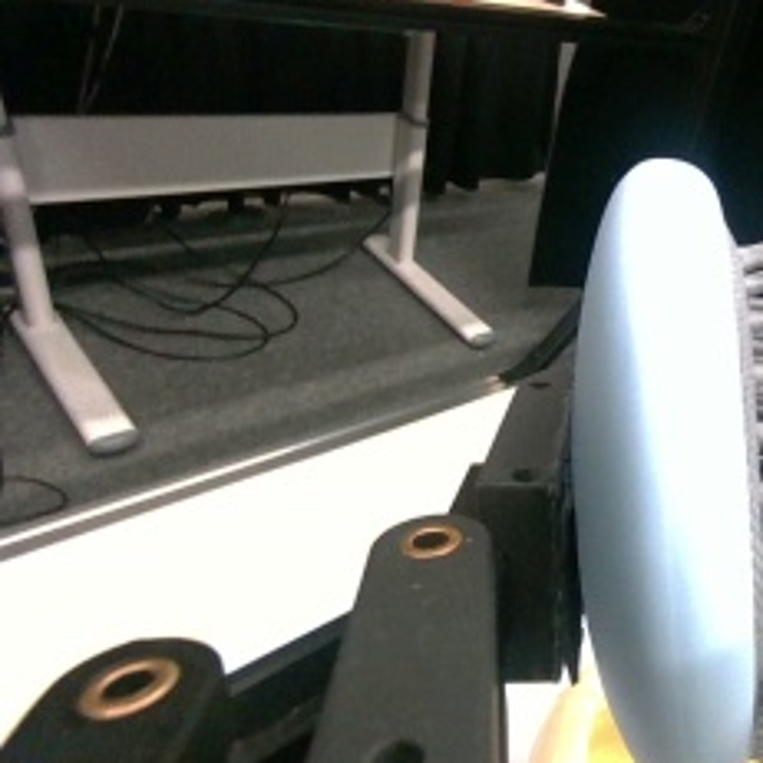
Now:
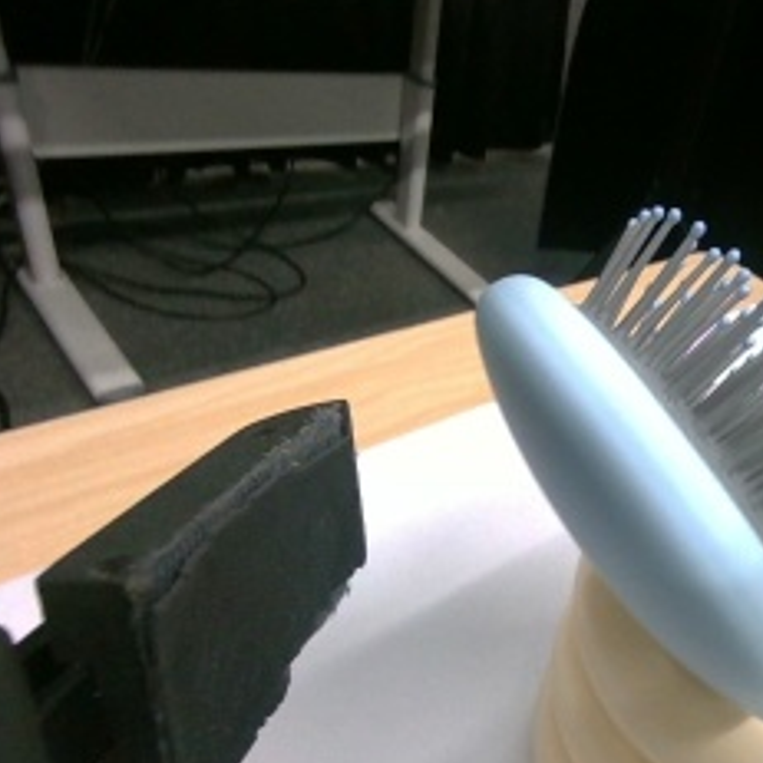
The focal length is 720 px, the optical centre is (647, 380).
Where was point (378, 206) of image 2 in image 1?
[371, 240]
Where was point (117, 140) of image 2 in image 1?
[111, 185]
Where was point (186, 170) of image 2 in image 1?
[181, 206]
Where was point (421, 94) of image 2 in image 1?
[413, 132]
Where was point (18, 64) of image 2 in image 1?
[13, 115]
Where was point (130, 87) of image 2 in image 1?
[125, 134]
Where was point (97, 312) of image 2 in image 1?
[90, 354]
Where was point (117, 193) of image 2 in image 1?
[111, 230]
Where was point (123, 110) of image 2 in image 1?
[118, 157]
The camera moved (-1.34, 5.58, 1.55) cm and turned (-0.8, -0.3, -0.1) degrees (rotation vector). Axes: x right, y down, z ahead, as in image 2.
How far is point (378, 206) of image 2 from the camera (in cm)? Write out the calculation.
Match in image 1: (371, 240)
Lens distortion: small
Corrected for the turn = (371, 240) rotated by (0.8, 0.3, 0.1) degrees = (375, 229)
Shift in y = 229 − 206 = 23 px
Pixels from centre = 229 − 380 = -151 px
Depth = (focal length × move down − pixels from centre × move ahead) ÷ shift = (720 × 5.58 − (-151) × 1.55) ÷ 23 = (4017.6 − (-234.05)) ÷ 23 = 4251.65 ÷ 23 = 184.9 cm
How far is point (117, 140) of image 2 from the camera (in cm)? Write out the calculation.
Match in image 1: (111, 185)
Lens distortion: small
Corrected for the turn = (111, 185) rotated by (0.8, 0.3, 0.1) degrees = (115, 174)
Shift in y = 174 − 140 = 34 px
Pixels from centre = 174 − 380 = -206 px
Depth = (focal length × move down − pixels from centre × move ahead) ÷ shift = (720 × 5.58 − (-206) × 1.55) ÷ 34 = (4017.6 − (-319.3)) ÷ 34 = 4336.9 ÷ 34 = 127.6 cm
